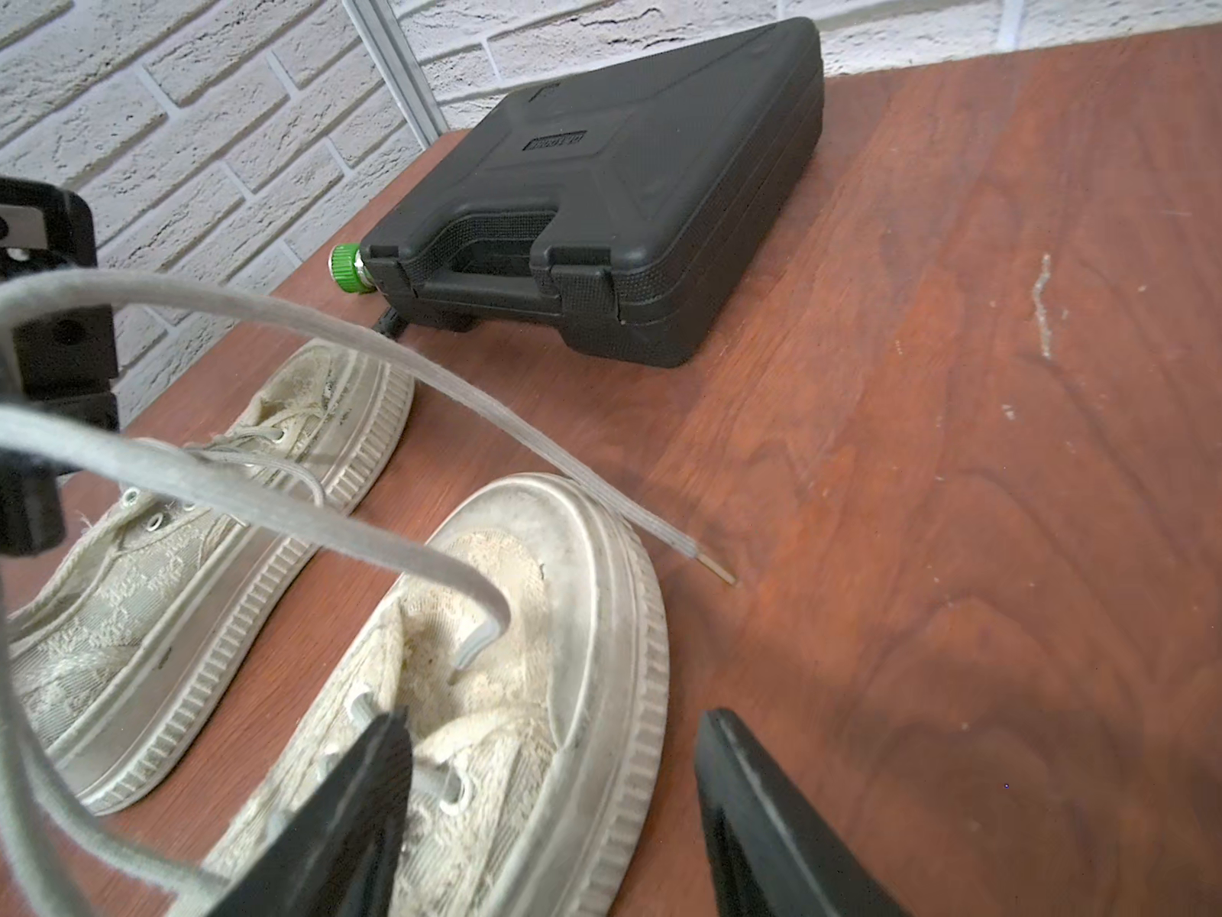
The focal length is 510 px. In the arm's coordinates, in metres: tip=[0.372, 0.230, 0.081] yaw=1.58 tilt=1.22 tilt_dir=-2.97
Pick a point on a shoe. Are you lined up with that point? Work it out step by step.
Shoe: pixel (538, 740)
Where the gripper would land if it went straight down: (627, 790)
Offset right in the picture ≈ -0.017 m
Offset up in the picture ≈ 0.008 m
Picture right, in the arm's axes = (cos(yaw), sin(yaw)) = (cos(1.58), sin(1.58)) = (-0.009, 1.000)
Picture up, in the arm's axes = (-sin(yaw), cos(yaw)) = (-1.000, -0.009)
Move = offset right × picture right + offset up × picture up = -0.017 × (-0.009, 1.000) + 0.008 × (-1.000, -0.009) = (-0.008, -0.017) m
Goal = tip + move = (0.372, 0.230) + (-0.008, -0.017) = (0.364, 0.213) m
Distance to move = √((-0.008)² + (-0.017)²) = 0.019 m
Lined up (within 0.02 m)? 0.019 < 0.02, so yes
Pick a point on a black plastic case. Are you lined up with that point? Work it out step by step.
Black plastic case: pixel (589, 221)
Where the gripper would land if it went straight down: (627, 790)
Offset right in the picture ≈ 0.010 m, after correcting for the viewing angle (in raw pixels, the point is left of the landing spot)
Offset up in the picture ≈ 0.192 m
Picture right, in the arm's axes = (cos(yaw), sin(yaw)) = (cos(1.58), sin(1.58)) = (-0.009, 1.000)
Picture up, in the arm's axes = (-sin(yaw), cos(yaw)) = (-1.000, -0.009)
Move = offset right × picture right + offset up × picture up = 0.010 × (-0.009, 1.000) + 0.192 × (-1.000, -0.009) = (-0.192, 0.008) m
Goal = tip + move = (0.372, 0.230) + (-0.192, 0.008) = (0.180, 0.238) m
Distance to move = √((-0.192)² + 0.008²) = 0.192 m
Lined up (within 0.02 m)? 0.192 ≥ 0.02, so no
